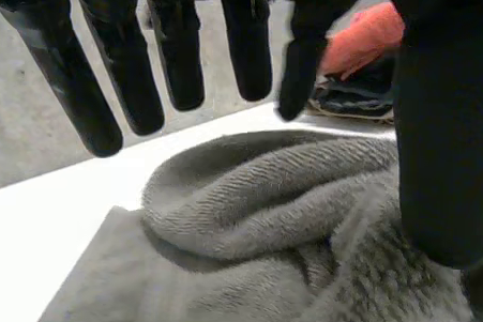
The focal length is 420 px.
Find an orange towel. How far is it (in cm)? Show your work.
Location: (374, 32)
Edge pixels: (349, 26), (370, 61)
Size in the image = sqrt((370 - 349)^2 + (61 - 26)^2) = 41 px
Physical size ≈ 5.4 cm
Depth = focal length * physical size / size in the image = 420 * 5.4 / 41 = 55.3 cm
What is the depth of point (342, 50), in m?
0.565
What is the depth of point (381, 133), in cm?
56.1
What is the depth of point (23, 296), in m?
0.308
